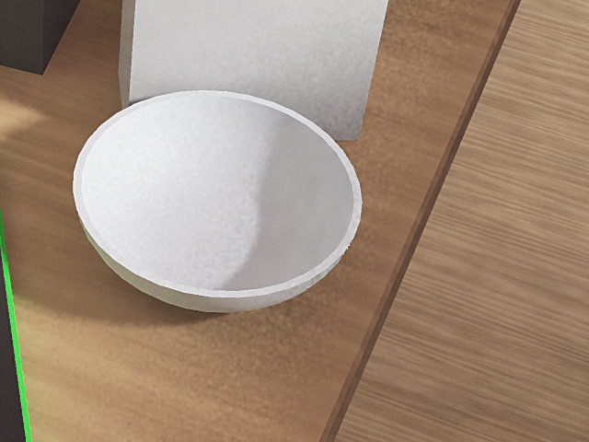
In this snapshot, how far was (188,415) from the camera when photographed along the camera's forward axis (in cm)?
55.5

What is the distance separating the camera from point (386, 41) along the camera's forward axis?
27.85 inches

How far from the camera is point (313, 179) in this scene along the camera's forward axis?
0.62m

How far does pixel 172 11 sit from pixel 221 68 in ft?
0.12

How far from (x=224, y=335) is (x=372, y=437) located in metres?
0.79

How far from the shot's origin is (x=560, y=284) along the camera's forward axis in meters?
1.50

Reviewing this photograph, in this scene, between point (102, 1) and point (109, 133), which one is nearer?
point (109, 133)

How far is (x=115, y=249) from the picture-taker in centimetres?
58.9

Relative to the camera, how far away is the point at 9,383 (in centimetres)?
54.5

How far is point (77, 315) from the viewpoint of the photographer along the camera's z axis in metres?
0.58

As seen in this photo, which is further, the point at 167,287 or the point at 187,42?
the point at 187,42

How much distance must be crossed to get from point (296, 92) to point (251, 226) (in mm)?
59

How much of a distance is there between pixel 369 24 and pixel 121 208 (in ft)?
0.39

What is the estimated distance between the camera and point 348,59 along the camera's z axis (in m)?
0.63

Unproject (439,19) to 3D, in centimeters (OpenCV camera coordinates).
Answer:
(6.5, -9.0, 72.3)

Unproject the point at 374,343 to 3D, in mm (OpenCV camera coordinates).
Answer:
(30, 47, 617)

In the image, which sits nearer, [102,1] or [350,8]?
[350,8]

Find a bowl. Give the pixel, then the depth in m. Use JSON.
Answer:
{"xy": [216, 200], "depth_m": 0.622}
